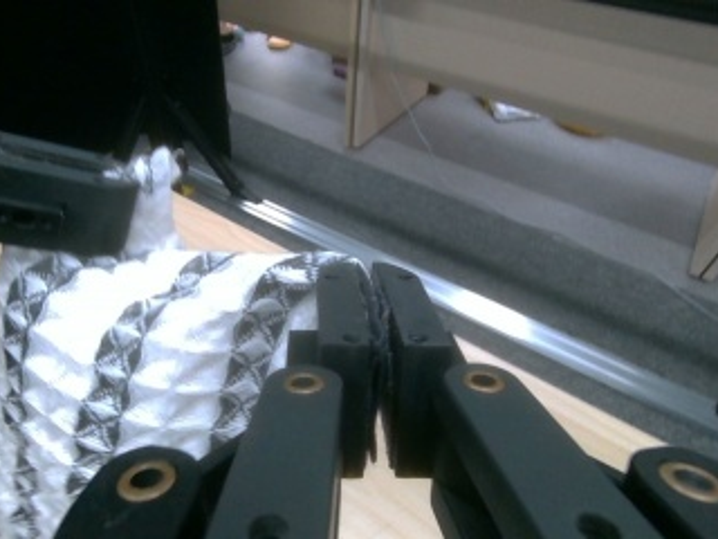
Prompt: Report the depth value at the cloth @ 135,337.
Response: 12.2 cm

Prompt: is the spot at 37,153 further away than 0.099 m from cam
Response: yes

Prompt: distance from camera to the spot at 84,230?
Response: 13.0 cm

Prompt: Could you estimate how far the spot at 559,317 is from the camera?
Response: 132.7 cm

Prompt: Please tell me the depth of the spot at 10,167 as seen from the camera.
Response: 11.5 cm

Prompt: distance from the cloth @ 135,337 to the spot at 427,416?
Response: 8.1 cm

